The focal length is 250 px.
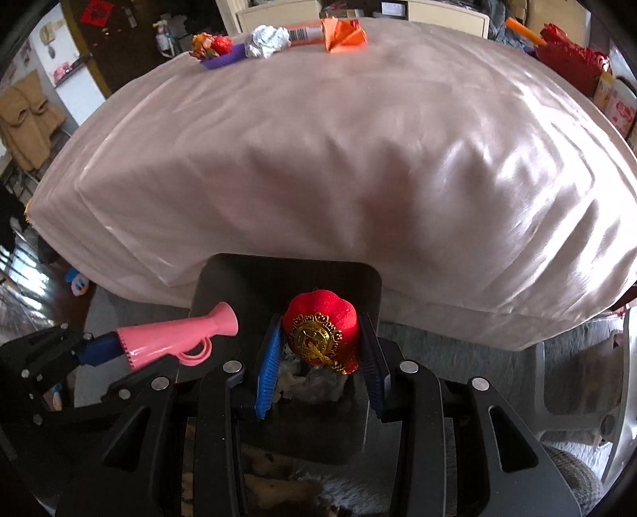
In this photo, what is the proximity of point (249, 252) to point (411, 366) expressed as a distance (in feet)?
0.634

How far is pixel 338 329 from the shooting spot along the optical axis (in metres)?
0.099

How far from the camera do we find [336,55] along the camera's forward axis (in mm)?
155

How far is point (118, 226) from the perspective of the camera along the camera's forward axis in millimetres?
185

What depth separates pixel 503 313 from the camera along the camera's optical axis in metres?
0.194

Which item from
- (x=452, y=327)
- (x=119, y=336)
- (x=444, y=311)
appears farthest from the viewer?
(x=452, y=327)

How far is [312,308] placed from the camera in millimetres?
104

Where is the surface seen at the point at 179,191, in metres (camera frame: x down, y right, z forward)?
(-0.045, -0.089, 0.136)

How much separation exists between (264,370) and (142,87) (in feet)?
1.669

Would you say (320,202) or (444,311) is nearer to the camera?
(320,202)

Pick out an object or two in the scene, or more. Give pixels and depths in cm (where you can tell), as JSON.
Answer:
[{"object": "pale pink cloth", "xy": [318, 158], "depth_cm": 10.3}, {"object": "crumpled foil ball", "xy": [266, 40]}, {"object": "grey rug", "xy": [457, 350], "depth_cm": 38.0}, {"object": "gold emblem", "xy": [320, 334], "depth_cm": 9.8}]

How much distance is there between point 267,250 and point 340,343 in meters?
0.143

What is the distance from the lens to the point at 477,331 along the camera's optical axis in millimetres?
245

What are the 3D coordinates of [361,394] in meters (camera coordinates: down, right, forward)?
(0.111, 0.037, 0.182)

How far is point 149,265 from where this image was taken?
250 millimetres

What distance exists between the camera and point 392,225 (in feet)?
0.456

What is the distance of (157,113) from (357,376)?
0.293 metres
